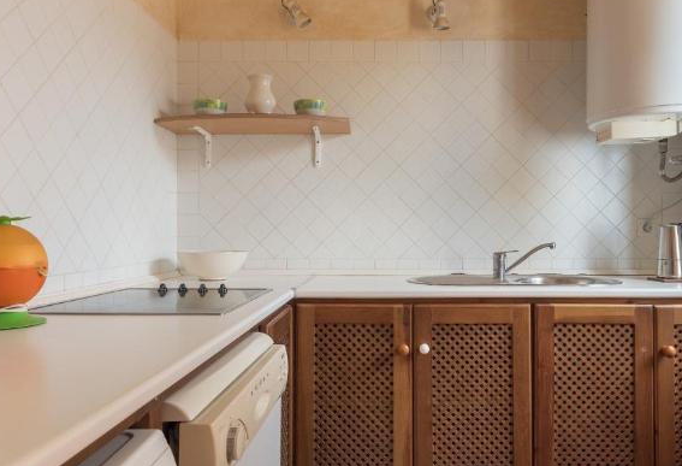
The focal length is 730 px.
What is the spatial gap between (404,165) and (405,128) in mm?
157

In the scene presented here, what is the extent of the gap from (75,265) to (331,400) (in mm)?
939

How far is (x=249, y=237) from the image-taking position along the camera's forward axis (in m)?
3.04

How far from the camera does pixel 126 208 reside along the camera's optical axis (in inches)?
93.2

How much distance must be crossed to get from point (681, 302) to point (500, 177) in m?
0.87

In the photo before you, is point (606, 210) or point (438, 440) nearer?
point (438, 440)

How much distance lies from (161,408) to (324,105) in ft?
6.64

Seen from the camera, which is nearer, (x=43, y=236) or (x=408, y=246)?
(x=43, y=236)

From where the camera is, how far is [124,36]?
2.32m

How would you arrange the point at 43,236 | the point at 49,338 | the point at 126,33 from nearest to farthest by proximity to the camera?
the point at 49,338
the point at 43,236
the point at 126,33

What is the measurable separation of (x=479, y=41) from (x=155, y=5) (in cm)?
135

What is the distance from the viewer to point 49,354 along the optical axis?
1.03 m

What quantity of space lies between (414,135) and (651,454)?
141 cm

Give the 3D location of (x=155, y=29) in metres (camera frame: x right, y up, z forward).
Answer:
(-0.71, 0.78, 2.68)

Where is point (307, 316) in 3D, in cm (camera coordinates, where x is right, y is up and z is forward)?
(-11, -27, 238)

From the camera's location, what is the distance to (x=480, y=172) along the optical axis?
3085 mm

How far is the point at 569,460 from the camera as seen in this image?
2471 millimetres

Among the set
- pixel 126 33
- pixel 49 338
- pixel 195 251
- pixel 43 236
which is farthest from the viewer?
pixel 195 251

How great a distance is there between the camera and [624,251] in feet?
10.3

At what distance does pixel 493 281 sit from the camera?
2.81 metres

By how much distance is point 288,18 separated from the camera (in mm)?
3028

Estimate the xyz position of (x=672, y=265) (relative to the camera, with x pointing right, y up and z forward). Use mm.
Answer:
(1176, -108, 2775)
